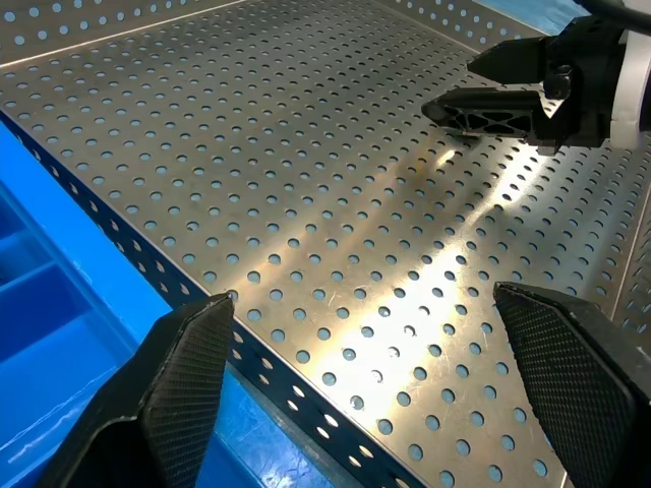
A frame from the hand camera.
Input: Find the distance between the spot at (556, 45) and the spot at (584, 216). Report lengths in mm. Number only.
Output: 163
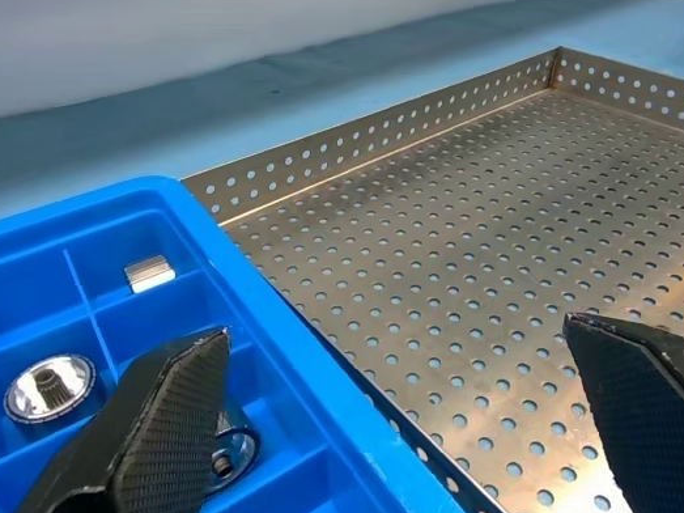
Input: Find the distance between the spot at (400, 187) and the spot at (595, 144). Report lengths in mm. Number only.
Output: 187
